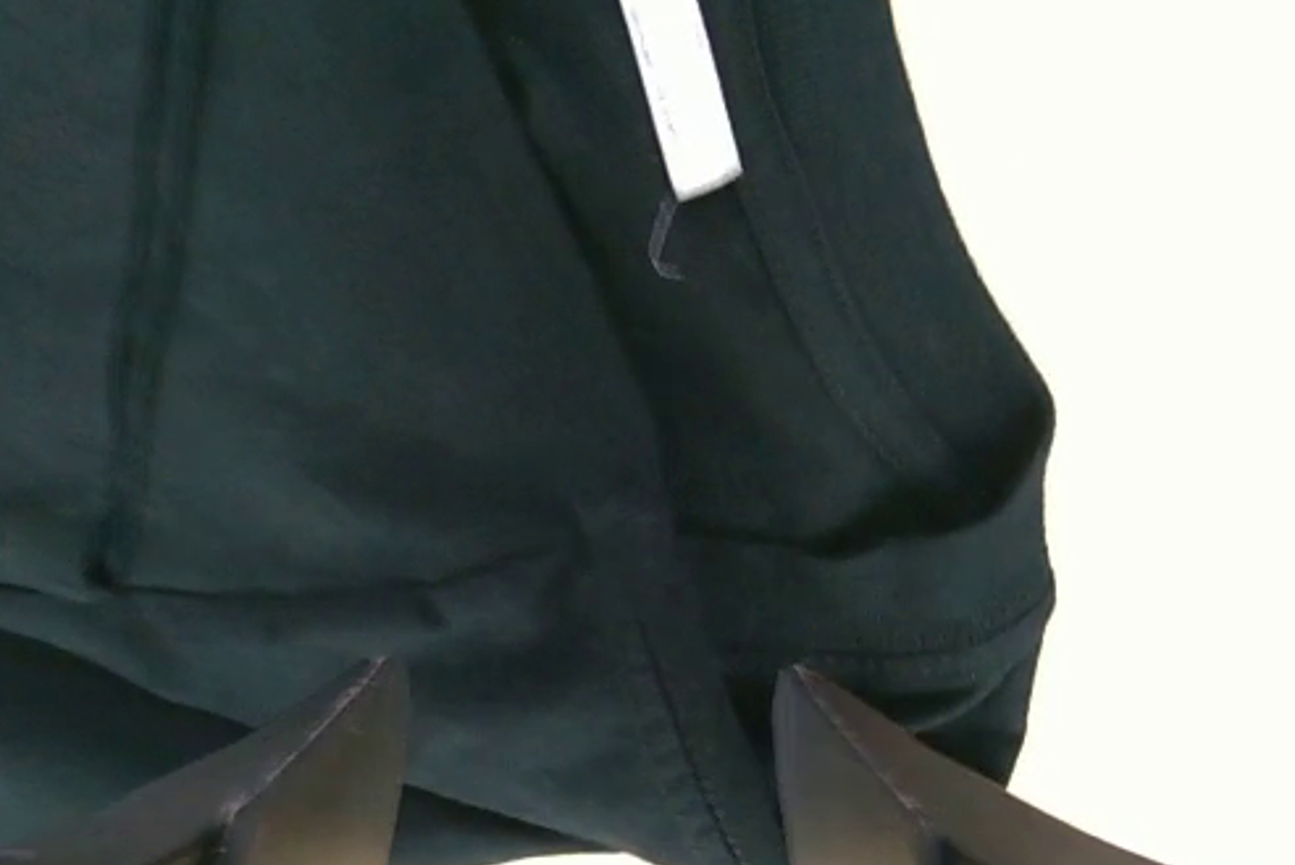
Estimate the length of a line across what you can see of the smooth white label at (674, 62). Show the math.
Real span ≈ 1.1 cm
Endpoints: (638, 73), (711, 52)
Span in pixels = √((711 - 638)² + (73 - 52)²) = 76 px
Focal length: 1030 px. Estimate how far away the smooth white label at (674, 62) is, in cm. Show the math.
Distance = focal length · real span / span in pixels = 1030 · 1.1 / 76 = 14.9 cm
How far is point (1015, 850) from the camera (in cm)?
8.0
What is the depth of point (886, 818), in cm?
9.3
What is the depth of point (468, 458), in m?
0.17
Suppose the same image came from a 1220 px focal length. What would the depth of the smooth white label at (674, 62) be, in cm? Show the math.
Distance = focal length · real span / span in pixels = 1220 · 1.1 / 76 = 17.7 cm
